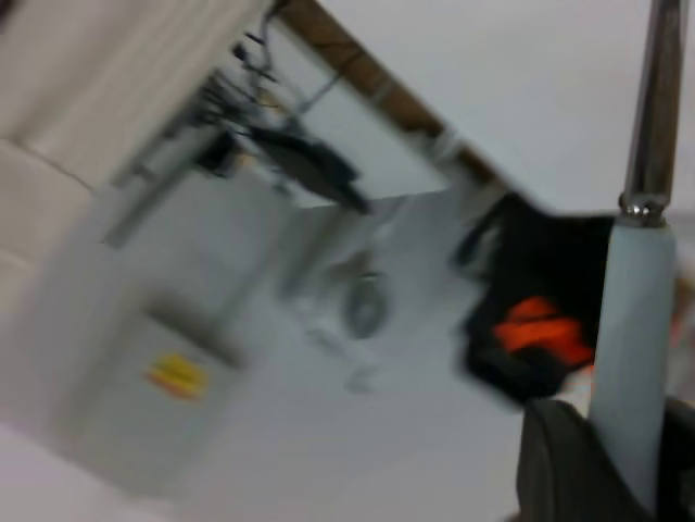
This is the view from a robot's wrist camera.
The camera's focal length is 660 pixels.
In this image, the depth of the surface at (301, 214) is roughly 8.2 feet.
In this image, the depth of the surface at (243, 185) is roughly 8.1 feet.
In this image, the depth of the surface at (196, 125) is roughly 5.5 feet.
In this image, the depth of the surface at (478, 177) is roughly 7.3 feet.
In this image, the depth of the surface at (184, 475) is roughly 7.9 feet.
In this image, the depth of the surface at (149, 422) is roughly 7.8 feet.
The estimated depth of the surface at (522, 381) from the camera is 6.7 feet.
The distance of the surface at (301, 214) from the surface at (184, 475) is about 3.4 feet.
